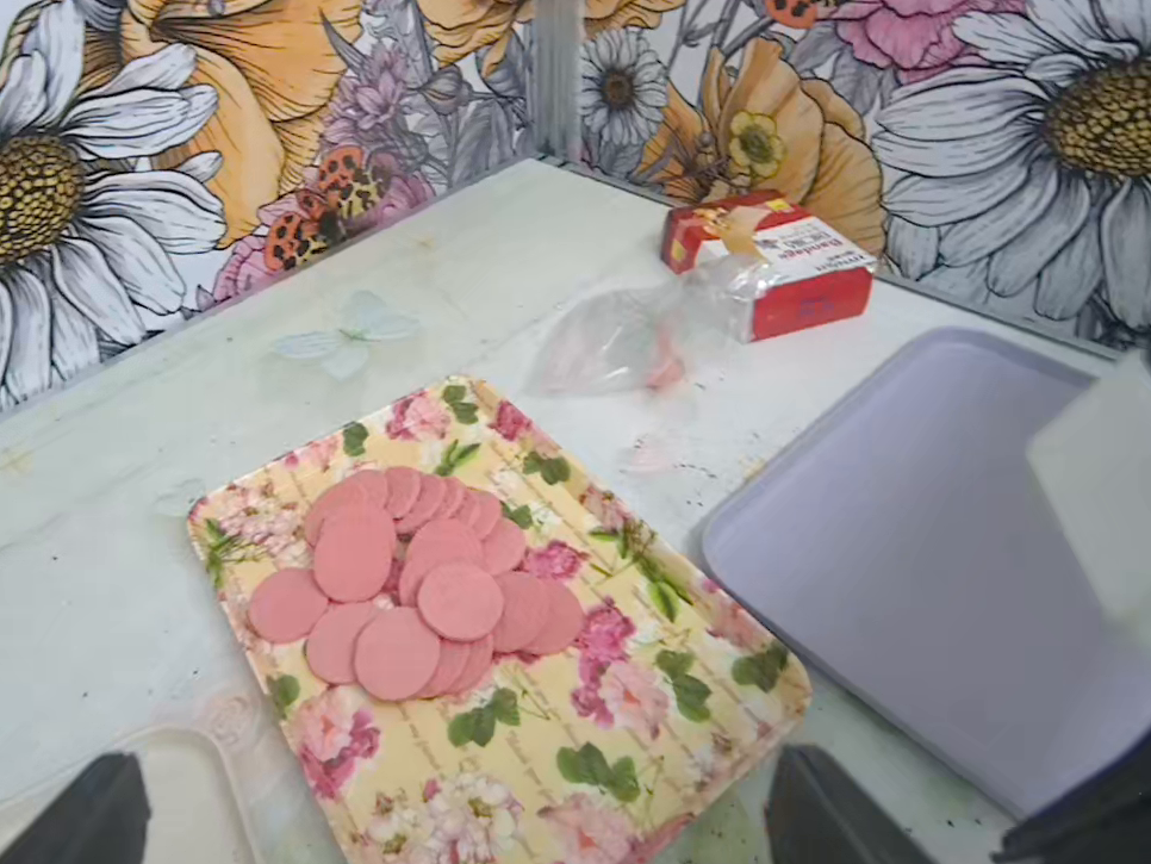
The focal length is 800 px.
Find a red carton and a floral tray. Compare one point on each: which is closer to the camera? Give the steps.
Red carton: at (820, 283), depth ≈ 59.0 cm
Floral tray: at (503, 799), depth ≈ 35.0 cm
Depths: 35.0 < 59.0
Closer: floral tray
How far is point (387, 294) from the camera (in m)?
0.691
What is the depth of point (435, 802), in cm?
35.0
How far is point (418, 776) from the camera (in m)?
0.360
